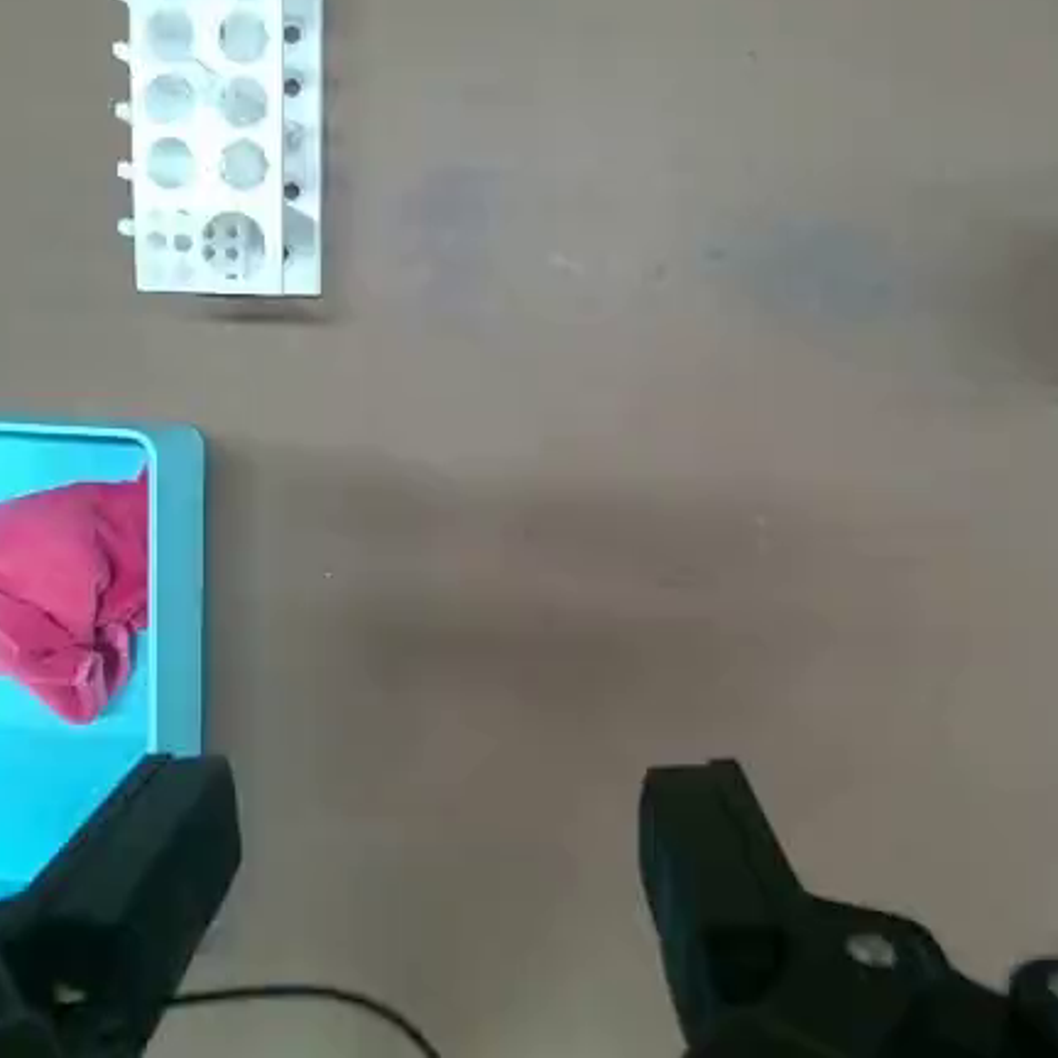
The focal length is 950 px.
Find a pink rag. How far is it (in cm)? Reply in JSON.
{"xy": [50, 562], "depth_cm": 51.9}
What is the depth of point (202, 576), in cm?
55.9
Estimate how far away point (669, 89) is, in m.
0.522
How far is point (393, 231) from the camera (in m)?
0.536
